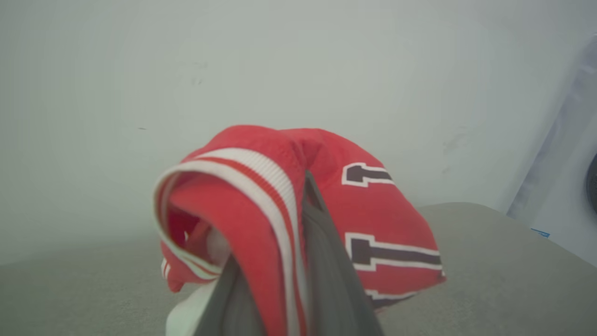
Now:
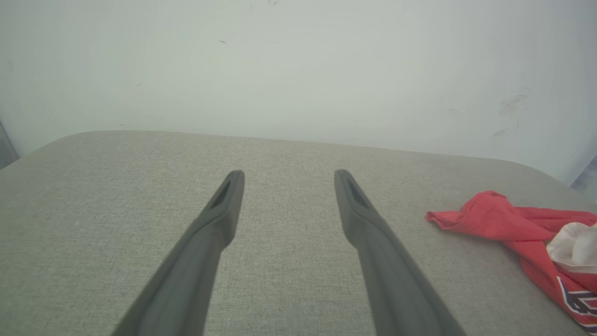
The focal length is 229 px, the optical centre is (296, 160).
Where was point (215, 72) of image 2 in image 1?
[159, 158]
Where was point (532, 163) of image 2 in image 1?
[498, 199]
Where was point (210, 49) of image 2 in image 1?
[149, 135]
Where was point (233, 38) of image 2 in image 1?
[177, 121]
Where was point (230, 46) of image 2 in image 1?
[174, 130]
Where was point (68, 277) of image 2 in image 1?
out of view
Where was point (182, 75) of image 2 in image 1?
[117, 166]
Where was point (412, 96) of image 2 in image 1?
[378, 157]
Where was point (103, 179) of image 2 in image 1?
out of view
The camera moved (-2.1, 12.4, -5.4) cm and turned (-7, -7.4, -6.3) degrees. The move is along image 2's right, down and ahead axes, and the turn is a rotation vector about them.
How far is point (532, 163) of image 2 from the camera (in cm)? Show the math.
In image 1: (498, 199)
Lens distortion: too large to triangulate
Depth ≈ 77.2 cm
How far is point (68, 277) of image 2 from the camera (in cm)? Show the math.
In image 1: out of view, so can't triangulate
Depth ≈ 18.2 cm
